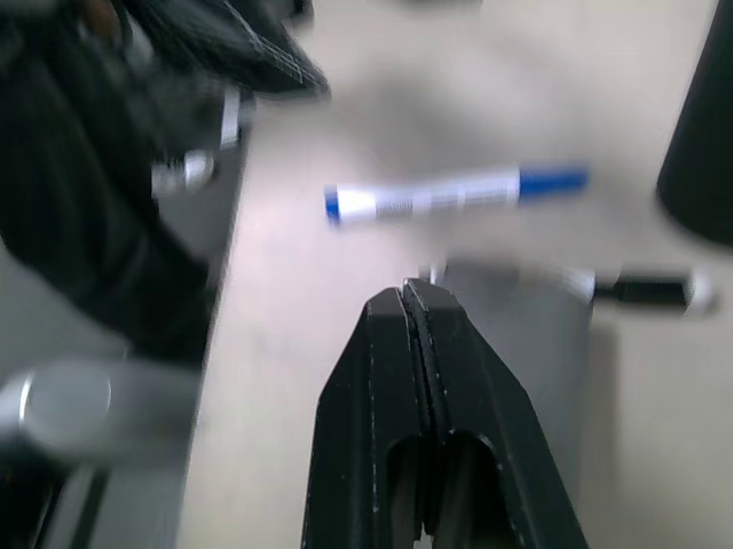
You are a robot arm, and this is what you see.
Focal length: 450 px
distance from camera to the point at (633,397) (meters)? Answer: It's about 0.142 m away.
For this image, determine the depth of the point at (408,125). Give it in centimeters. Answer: It's roughly 23.7 cm from the lens.
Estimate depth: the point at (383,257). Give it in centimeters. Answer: Somewhere near 19.0 cm.
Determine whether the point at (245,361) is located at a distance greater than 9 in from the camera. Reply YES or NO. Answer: NO
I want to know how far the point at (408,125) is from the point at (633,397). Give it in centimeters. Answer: roughly 16.4 cm
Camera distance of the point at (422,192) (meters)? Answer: Depth: 0.208 m.
